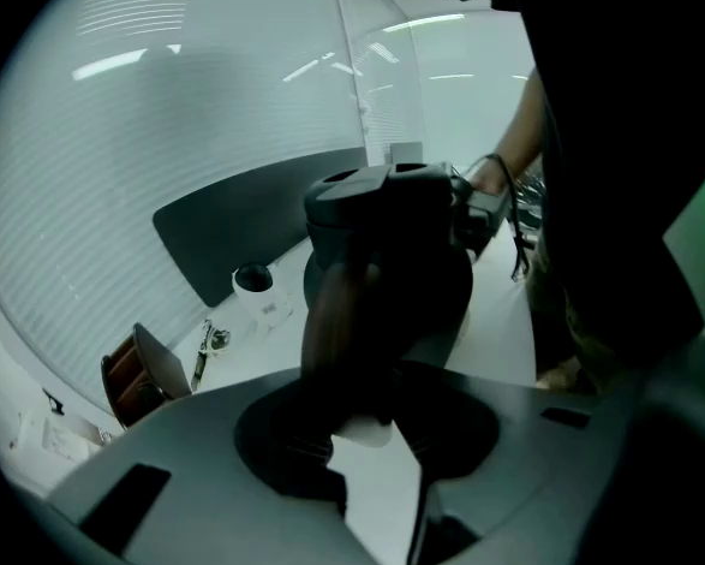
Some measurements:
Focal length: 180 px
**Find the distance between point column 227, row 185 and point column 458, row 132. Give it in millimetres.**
roughly 1936 millimetres

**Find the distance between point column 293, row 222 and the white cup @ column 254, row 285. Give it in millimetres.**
roughly 298 millimetres

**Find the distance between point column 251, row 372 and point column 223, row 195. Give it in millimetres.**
roughly 361 millimetres

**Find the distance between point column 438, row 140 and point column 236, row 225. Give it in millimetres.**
roughly 1859 millimetres

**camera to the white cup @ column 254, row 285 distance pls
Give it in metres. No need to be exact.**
roughly 0.28 metres

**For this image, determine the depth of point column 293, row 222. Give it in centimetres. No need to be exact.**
roughly 52 centimetres

